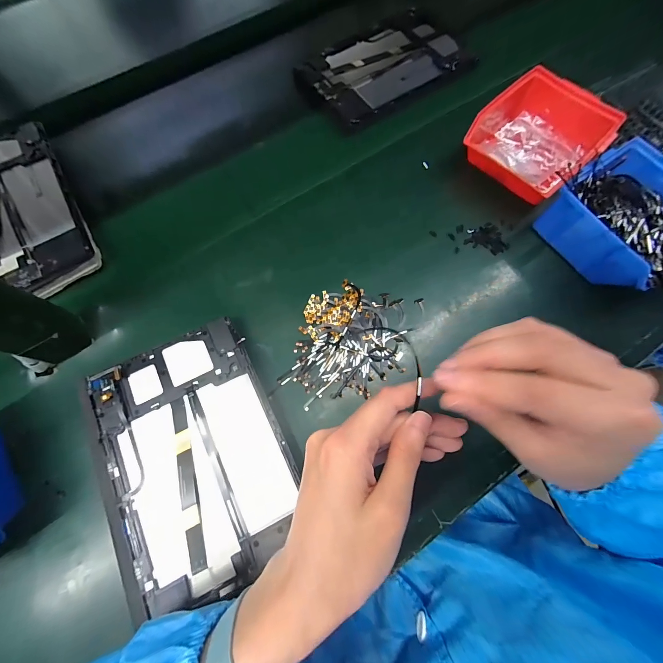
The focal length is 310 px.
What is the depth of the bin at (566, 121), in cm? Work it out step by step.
Opposite edges: (580, 86), (507, 190)
Real size ≈ 15.5 cm
Size in the image = sqrt((580 - 507)^2 + (190 - 86)^2) = 127 px
Depth = focal length * real size / size in the image = 310 * 15.5 / 127 = 37.8 cm
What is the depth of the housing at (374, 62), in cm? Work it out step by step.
Opposite edges: (310, 104), (449, 32)
Real size ≈ 23.4 cm
Size in the image = sqrt((449 - 310)^2 + (104 - 32)^2) = 157 px
Depth = focal length * real size / size in the image = 310 * 23.4 / 157 = 46.2 cm
